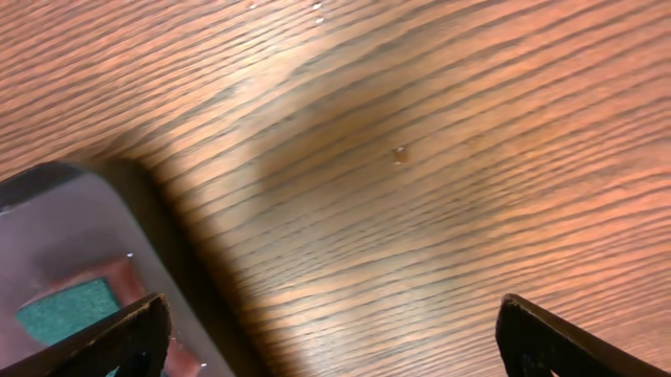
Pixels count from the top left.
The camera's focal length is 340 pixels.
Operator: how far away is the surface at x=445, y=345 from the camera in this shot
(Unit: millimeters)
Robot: 227 mm
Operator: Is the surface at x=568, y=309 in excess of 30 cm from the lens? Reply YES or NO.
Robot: NO
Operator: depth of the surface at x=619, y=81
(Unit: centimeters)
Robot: 18 cm
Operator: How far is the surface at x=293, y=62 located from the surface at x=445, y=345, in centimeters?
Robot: 20 cm
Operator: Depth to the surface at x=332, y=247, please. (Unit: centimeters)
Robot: 20 cm
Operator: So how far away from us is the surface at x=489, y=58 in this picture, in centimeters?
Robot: 17 cm
